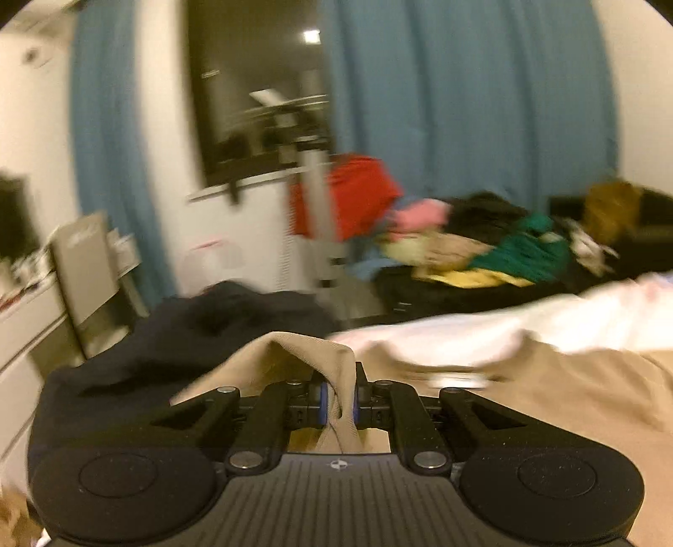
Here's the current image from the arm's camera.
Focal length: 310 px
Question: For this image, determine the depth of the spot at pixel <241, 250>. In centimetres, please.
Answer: ~146.5 cm

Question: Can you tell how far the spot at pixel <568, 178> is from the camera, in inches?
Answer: ~46.8 in

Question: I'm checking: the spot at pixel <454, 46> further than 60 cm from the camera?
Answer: yes

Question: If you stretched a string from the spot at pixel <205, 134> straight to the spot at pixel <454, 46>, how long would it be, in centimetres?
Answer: ~128.3 cm

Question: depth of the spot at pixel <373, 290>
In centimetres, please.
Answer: ~105.4 cm

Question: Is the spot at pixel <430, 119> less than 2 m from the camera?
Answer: yes

